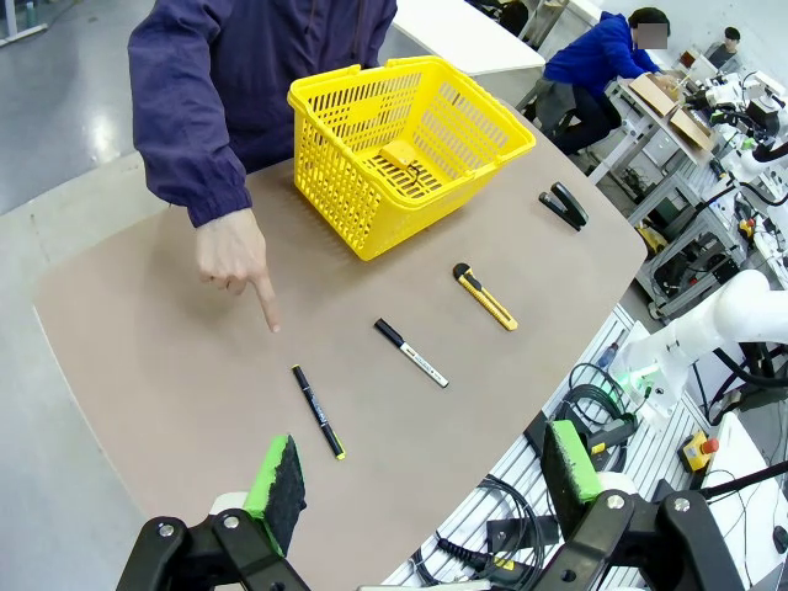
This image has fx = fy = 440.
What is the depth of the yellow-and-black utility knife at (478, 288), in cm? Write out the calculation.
Real span: about 14.6 cm
Opposite edges: (455, 265), (516, 326)
Span in pixels = sqrt((516 - 455)^2 + (326 - 265)^2) = 86 px
Depth = focal length * real span / span in pixels = 440 * 14.6 / 86 = 74.7 cm
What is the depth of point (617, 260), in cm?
95.8
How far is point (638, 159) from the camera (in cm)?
299.5
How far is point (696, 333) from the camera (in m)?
0.800
